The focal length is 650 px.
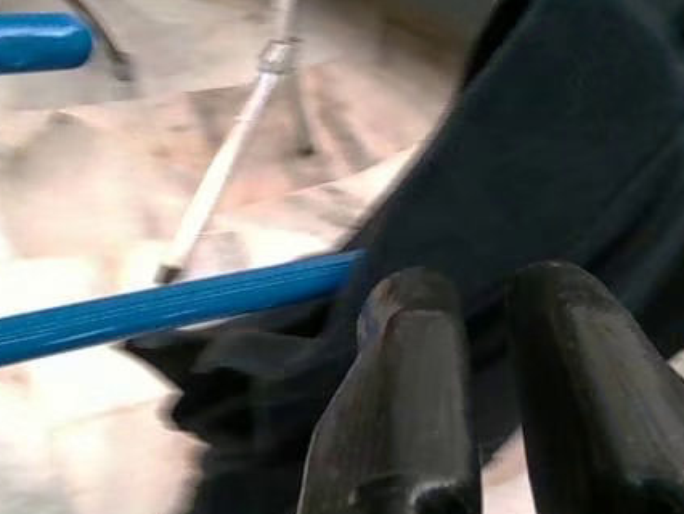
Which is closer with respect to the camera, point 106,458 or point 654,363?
point 654,363

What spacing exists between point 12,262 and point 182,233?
23.0 cm

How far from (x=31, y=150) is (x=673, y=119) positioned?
1043 mm

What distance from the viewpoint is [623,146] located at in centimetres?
12.4

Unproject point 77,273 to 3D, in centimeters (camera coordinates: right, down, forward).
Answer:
(-35.5, 2.4, 89.8)

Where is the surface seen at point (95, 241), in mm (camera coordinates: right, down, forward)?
(-345, -21, 938)

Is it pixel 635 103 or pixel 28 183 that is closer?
pixel 635 103

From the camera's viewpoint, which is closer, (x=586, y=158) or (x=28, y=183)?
(x=586, y=158)

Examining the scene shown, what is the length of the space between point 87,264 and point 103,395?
19.6cm

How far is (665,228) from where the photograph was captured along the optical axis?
128mm

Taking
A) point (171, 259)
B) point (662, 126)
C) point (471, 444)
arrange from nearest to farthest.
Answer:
point (471, 444) < point (662, 126) < point (171, 259)

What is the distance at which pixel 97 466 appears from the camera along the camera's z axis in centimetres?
76.3

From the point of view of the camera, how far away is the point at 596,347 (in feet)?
0.220

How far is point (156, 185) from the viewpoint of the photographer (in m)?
1.046

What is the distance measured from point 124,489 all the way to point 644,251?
2.466 feet

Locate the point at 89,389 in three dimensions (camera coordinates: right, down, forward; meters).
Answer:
(-0.312, 0.165, 0.815)

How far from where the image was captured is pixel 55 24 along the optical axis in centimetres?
13.3

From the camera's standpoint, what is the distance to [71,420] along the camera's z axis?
78.7 cm

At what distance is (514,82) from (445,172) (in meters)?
0.021

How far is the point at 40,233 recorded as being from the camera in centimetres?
92.1

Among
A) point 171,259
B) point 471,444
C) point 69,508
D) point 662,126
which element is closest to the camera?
point 471,444

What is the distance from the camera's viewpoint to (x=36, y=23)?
13.3 cm

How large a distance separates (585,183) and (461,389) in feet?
0.249
